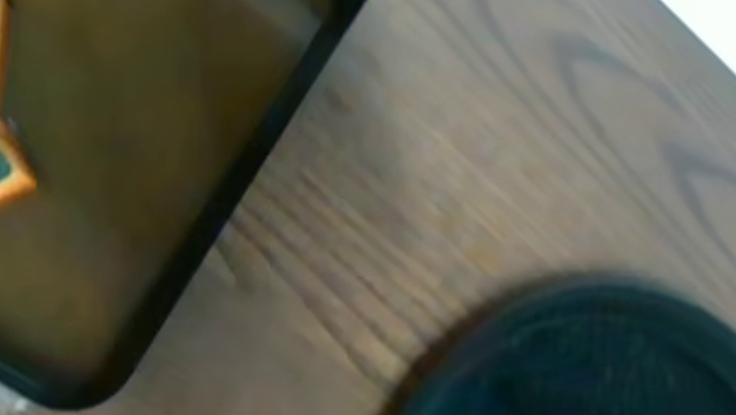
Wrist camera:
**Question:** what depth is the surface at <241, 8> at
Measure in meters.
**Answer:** 0.404 m, roughly.

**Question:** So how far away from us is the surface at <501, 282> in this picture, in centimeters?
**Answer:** Approximately 43.9 cm.

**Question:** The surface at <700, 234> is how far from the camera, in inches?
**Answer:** It's roughly 20.5 in from the lens.

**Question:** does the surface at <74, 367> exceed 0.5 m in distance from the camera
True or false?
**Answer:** false

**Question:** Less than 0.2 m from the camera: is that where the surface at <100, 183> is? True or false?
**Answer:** false

